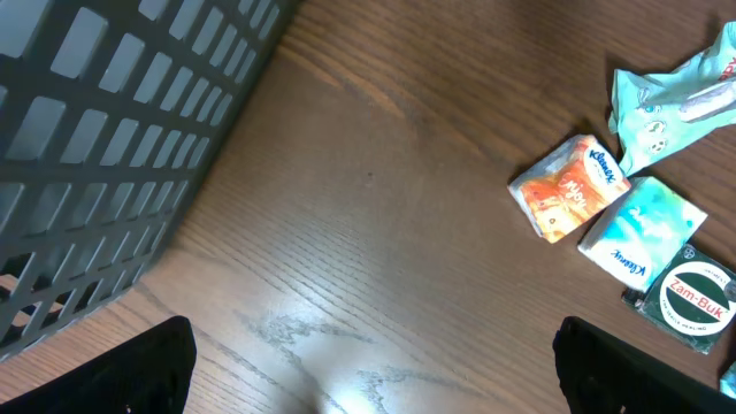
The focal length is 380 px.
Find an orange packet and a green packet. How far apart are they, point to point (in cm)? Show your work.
Orange packet: at (573, 183), depth ≈ 27.2 cm
Green packet: at (688, 303), depth ≈ 27.7 cm
Offset across the image ≈ 12.7 cm
Depth offset = 27.7 - 27.2 = 0.5 cm
Total distance = √(offset across the image² + depth offset²) = √(12.7² + 0.5²) = 12.7 cm
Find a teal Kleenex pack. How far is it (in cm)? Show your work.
Position in the image: (642, 230)
Edges: (609, 271), (673, 192)
Size in the image = √((673 - 609)² + (271 - 192)²) = 102 px
True size ≈ 7.4 cm
Depth = focal length × true size / size in the image = 380 × 7.4 / 102 = 27.6 cm
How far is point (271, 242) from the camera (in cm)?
32.1
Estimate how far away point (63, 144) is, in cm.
15.1
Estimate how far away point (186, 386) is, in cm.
9.3
